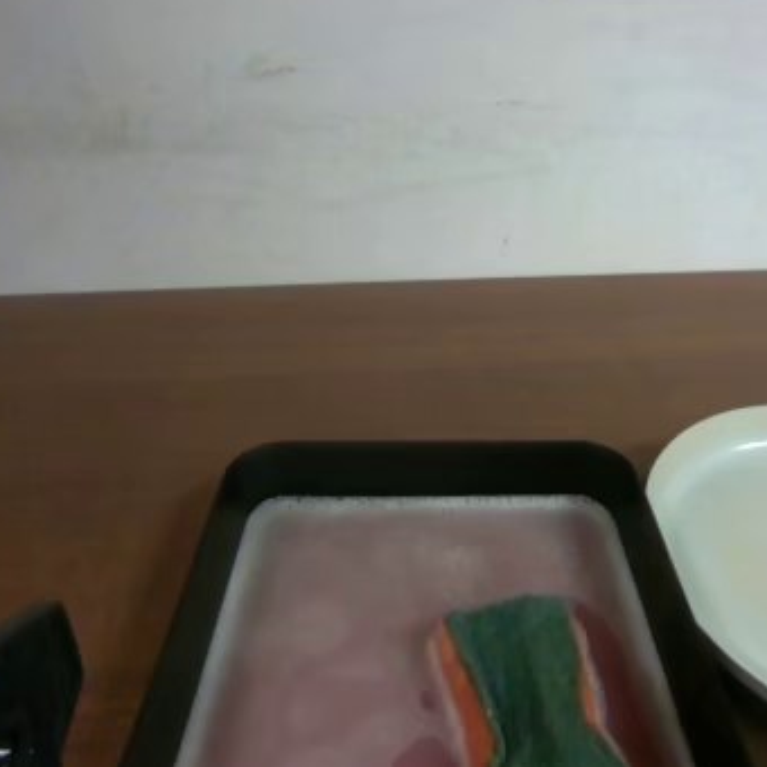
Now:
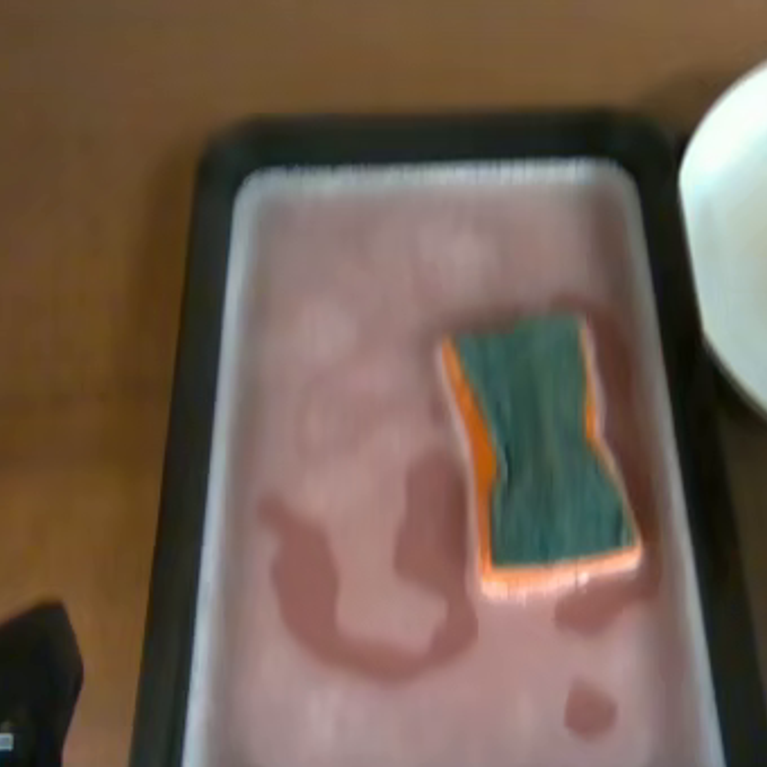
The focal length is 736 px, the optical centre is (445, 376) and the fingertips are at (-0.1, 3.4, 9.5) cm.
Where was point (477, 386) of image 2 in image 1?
[470, 661]
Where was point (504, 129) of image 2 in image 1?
[492, 463]
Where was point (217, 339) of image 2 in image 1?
[210, 630]
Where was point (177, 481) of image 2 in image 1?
[139, 764]
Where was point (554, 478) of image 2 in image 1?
[554, 747]
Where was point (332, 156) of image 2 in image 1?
[339, 490]
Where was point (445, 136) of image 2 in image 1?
[441, 469]
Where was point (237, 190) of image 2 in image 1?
[252, 511]
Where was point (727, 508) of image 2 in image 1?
out of view
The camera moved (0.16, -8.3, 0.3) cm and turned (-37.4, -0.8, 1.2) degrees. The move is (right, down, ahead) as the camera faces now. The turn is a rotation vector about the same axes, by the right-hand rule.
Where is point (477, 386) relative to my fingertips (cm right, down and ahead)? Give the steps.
Same point in image 1: (470, 661)
Lens distortion: small
Without the rotation = (470, 661) rotated by (37.4, 0.8, -1.2) degrees = (480, 161)
Parallax in y = 161 − 386 = -225 px
Pixels from centre = 161 − 376 = -215 px
Depth = (focal length × move down − pixels from centre × move ahead) ÷ parallax = (736 × (-8.3) − (-215) × 0.3) ÷ (-225) = (-6108.8 − (-64.5)) ÷ (-225) = -6044.3 ÷ (-225) = 26.9 cm
Right of the camera = (x − centre x) × depth ÷ focal length = (477 − 445) × 26.9 ÷ 736 = 1.2 cm
Down from the camera = (y − centre y) × depth ÷ focal length = (386 − 376) × 26.9 ÷ 736 = 0.4 cm
From the fingertips = (right, down, depth) − fingertips = (1.2, 0.4, 26.9) − (-0.1, 3.4, 9.5) = (1.3, -3.0, 17.4) cm
Between the fingers? no
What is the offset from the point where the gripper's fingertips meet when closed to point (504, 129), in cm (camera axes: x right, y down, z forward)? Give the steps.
Same point in image 1: (492, 463)
Lens distortion: small
Without the rotation = (492, 463) rotated by (37.4, 0.8, -1.2) degrees = (507, -62)
Parallax in y = -62 − 129 = -191 px
Pixels from centre = -62 − 376 = -438 px
Depth = (focal length × move down − pixels from centre × move ahead) ÷ parallax = (736 × (-8.3) − (-438) × 0.3) ÷ (-191) = (-6108.8 − (-131.4)) ÷ (-191) = -5977.4 ÷ (-191) = 31.3 cm
Right of the camera = (x − centre x) × depth ÷ focal length = (504 − 445) × 31.3 ÷ 736 = 2.5 cm
Down from the camera = (y − centre y) × depth ÷ focal length = (129 − 376) × 31.3 ÷ 736 = -10.5 cm
From the fingertips = (right, down, depth) − fingertips = (2.5, -10.5, 31.3) − (-0.1, 3.4, 9.5) = (2.6, -13.9, 21.8) cm
Between the fingers? no
